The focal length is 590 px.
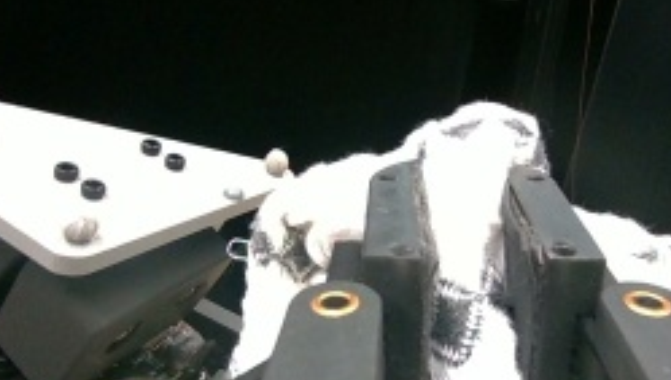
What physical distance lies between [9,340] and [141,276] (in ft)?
0.091

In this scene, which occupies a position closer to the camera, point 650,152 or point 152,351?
point 152,351

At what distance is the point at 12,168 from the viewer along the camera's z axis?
0.112 meters

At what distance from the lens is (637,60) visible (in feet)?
5.300

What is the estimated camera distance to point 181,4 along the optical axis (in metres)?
1.132

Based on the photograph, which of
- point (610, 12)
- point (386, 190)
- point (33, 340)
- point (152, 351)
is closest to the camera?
point (386, 190)

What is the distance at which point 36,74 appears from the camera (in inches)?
41.90

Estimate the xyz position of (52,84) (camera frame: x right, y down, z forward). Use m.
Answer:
(-0.492, -0.186, 1.085)

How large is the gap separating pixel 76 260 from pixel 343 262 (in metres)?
0.044

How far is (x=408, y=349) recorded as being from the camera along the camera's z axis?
3.14 inches

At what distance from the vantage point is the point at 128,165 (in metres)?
0.124

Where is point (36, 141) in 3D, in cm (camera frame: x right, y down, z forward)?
(-5.8, -1.0, 12.1)

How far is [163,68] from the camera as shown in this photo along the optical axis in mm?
1172

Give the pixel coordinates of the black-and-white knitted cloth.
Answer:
[467,154]

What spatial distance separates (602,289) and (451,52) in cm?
158.8

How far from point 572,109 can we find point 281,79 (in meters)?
0.866

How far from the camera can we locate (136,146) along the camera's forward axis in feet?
0.431

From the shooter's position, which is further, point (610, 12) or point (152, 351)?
point (610, 12)
